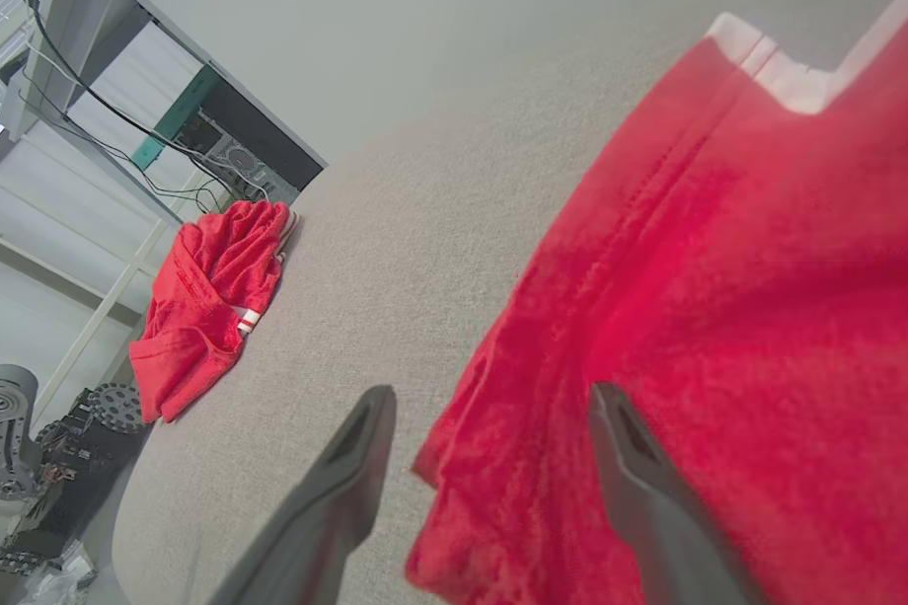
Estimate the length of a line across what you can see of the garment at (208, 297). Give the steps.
Actual size ≈ 20.8 cm
Endpoints: (146, 422), (257, 201)
Size in the image = √((257 − 146)² + (422 − 201)²) = 247 px
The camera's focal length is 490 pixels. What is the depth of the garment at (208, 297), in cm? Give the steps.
Distance = focal length × actual size ÷ size in the image = 490 × 20.8 ÷ 247 = 41.3 cm
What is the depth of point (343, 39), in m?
0.72
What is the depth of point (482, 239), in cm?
23.9
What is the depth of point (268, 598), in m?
0.06
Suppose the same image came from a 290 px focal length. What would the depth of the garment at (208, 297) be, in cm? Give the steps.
Distance = focal length × actual size ÷ size in the image = 290 × 20.8 ÷ 247 = 24.4 cm
